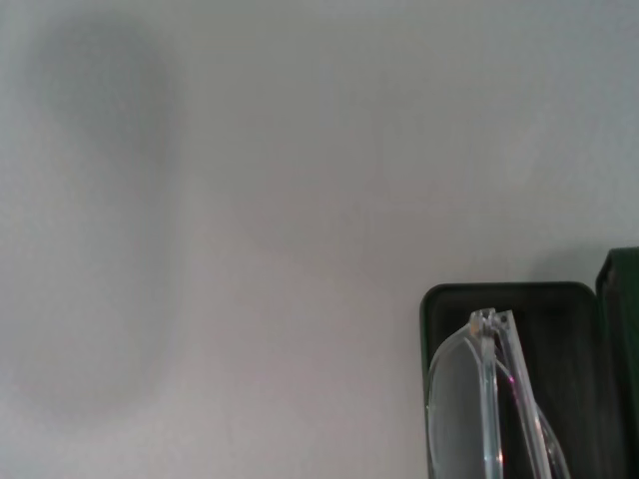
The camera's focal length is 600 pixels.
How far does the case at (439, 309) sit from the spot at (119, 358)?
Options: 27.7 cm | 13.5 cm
13.5 cm
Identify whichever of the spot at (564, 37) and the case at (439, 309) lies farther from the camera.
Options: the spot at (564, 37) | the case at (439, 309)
the spot at (564, 37)
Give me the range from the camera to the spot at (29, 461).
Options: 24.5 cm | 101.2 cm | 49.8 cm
24.5 cm
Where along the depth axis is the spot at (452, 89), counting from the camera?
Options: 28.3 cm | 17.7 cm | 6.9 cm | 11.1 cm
28.3 cm
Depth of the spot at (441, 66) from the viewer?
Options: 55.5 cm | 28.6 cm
28.6 cm
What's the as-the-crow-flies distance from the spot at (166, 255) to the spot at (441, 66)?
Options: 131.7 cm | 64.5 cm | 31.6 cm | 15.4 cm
15.4 cm
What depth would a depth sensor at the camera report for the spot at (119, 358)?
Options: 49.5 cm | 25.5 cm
25.5 cm
